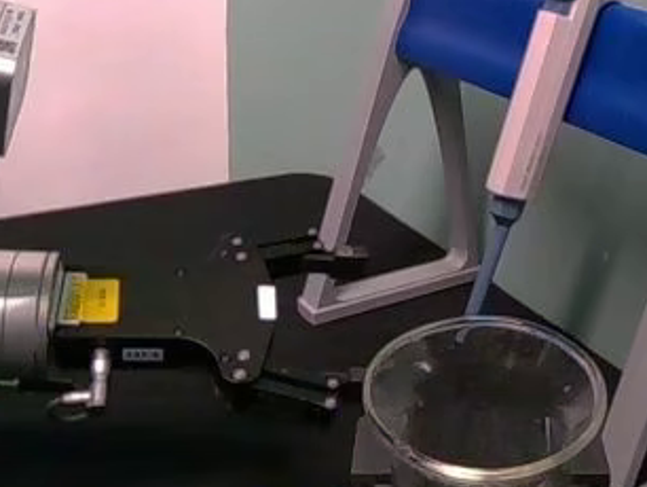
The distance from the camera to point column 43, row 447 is 51 cm.
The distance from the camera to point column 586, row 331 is 61 cm.
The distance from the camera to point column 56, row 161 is 107 cm.
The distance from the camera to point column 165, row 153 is 113 cm.
